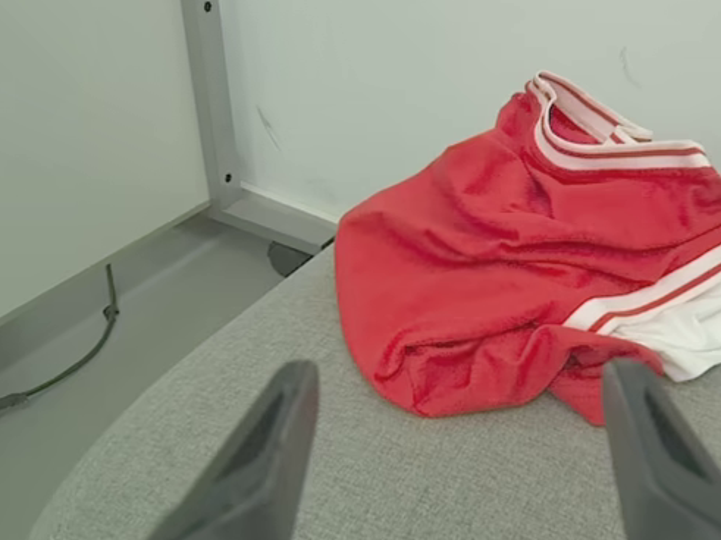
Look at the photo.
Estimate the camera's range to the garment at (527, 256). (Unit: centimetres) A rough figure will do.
Maybe 34 cm.
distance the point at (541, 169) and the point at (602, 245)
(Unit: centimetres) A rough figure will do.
It's about 6 cm.
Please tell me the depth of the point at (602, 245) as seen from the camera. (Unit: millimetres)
341 mm or so.
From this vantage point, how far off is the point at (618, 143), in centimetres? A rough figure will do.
Somewhere near 40 cm.
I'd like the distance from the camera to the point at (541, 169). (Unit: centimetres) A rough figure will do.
That's 39 cm.
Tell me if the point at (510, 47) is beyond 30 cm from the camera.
Yes.
